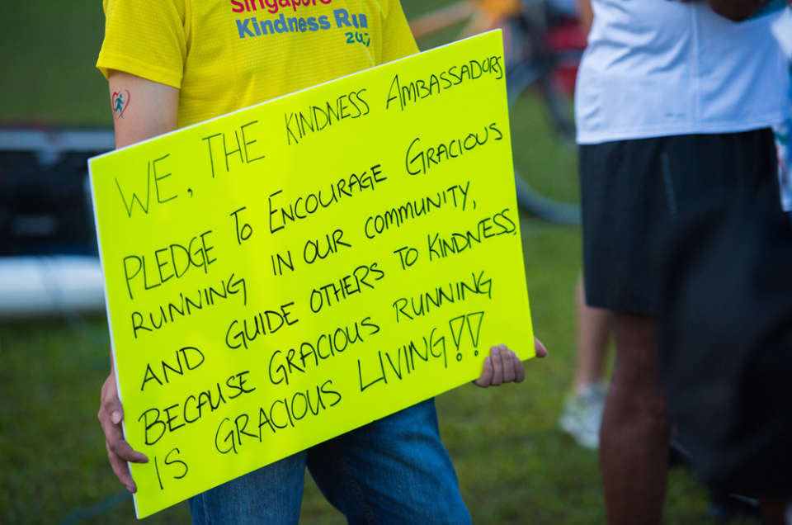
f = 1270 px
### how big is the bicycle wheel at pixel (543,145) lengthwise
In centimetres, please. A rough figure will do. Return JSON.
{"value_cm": 64}

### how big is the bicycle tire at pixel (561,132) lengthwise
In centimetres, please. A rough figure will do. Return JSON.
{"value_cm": 59}

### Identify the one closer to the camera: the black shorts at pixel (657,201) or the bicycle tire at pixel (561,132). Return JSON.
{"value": "black shorts"}

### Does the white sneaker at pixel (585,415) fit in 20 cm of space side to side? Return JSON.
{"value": true}

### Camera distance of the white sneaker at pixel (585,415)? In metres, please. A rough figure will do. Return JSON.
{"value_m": 2.85}

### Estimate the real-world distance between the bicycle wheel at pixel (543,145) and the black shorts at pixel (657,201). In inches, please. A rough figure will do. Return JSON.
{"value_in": 124}

